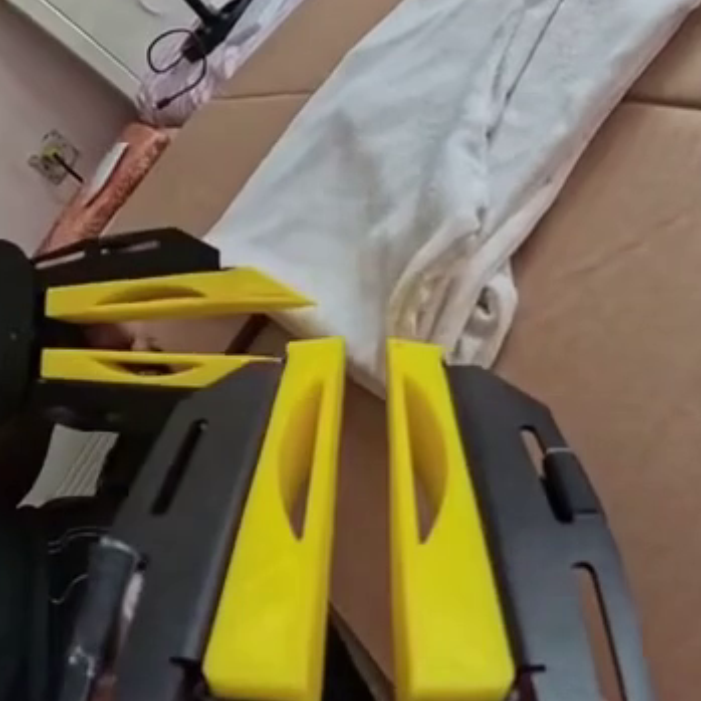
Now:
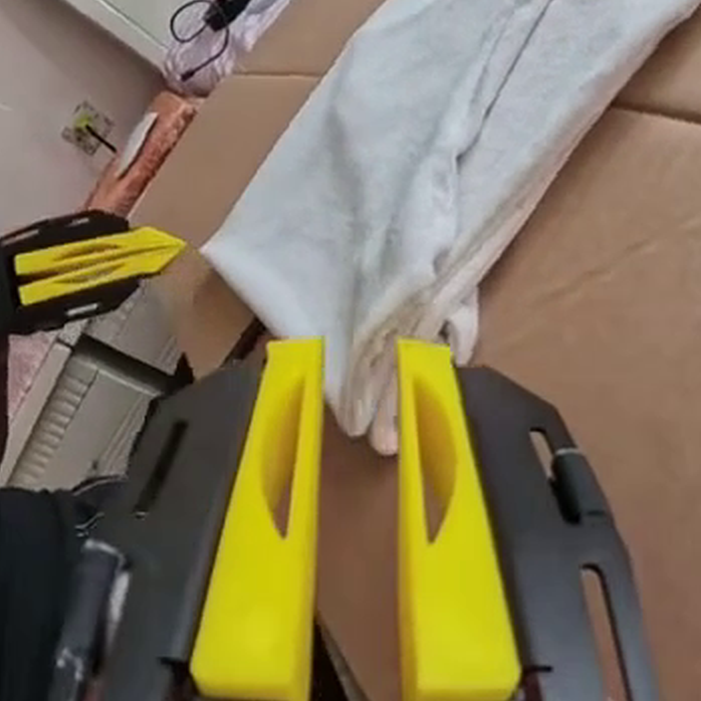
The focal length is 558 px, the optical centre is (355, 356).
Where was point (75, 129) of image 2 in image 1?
[42, 157]
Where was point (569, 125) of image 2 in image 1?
[589, 114]
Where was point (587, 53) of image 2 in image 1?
[600, 51]
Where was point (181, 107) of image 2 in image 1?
[153, 137]
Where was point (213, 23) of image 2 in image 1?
[191, 54]
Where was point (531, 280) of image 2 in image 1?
[560, 258]
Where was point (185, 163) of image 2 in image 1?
[163, 182]
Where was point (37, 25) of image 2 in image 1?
[11, 49]
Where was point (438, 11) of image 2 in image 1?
[441, 20]
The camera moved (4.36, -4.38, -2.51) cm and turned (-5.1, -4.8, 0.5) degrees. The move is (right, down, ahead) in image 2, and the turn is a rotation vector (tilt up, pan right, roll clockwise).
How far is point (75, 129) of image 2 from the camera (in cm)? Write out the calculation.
In image 1: (42, 157)
Lens distortion: too large to triangulate
Estimated depth ≈ 209.8 cm
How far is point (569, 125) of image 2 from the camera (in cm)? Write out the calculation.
In image 1: (589, 114)
Lens distortion: too large to triangulate
Estimated depth ≈ 33.8 cm
